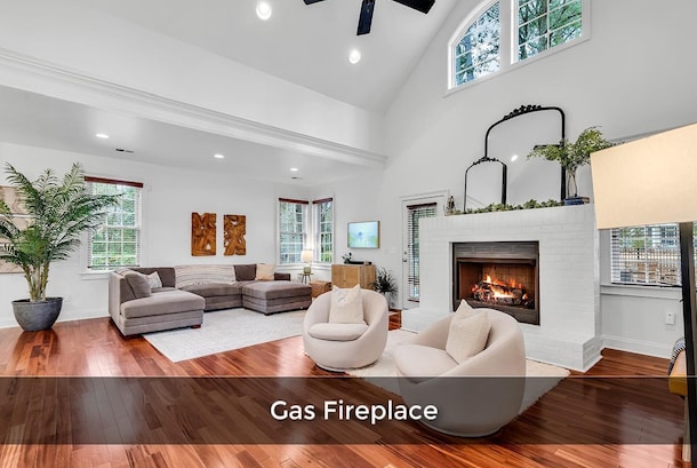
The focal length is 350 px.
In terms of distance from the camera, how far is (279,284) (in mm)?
6400

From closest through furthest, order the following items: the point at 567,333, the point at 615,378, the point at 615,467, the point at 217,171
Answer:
the point at 615,467 → the point at 615,378 → the point at 567,333 → the point at 217,171

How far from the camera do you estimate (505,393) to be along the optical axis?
2050 millimetres

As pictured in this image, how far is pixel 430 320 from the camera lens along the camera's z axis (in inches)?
193

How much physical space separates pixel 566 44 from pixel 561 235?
2553 millimetres

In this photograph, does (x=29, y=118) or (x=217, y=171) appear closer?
(x=29, y=118)

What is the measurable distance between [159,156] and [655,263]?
283 inches

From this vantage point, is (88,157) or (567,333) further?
(88,157)

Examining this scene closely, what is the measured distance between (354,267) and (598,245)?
4.13 metres

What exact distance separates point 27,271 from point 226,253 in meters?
3.21

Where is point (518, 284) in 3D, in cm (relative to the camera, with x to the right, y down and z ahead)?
(224, 66, 454)

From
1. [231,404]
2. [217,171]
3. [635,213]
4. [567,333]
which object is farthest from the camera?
[217,171]

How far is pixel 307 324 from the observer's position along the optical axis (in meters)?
3.48

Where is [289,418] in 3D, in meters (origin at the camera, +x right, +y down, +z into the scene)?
(-0.41, 1.29, 2.44)

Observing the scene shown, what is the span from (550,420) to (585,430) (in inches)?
8.2

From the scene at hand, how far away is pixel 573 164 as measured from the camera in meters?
3.86

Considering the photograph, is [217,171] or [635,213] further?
[217,171]

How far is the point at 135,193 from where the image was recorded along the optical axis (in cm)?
654

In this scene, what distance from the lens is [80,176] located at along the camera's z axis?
5.84m

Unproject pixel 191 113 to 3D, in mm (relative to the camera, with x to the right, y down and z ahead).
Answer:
(-1977, -1510, 4442)

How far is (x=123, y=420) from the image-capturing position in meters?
2.45

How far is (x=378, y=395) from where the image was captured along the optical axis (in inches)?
109

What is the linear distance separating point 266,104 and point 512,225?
3773mm
